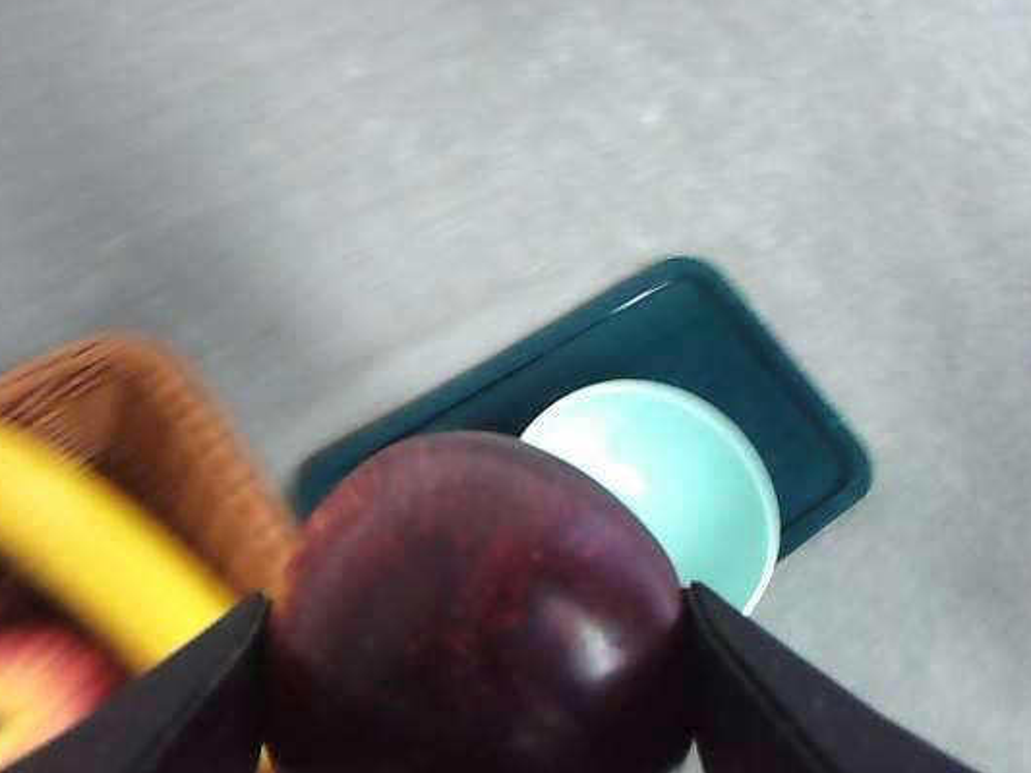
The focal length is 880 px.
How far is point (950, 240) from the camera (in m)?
0.536
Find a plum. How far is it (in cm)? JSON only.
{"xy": [476, 667], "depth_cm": 9.2}
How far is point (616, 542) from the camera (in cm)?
10.5
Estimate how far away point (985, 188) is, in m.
0.556
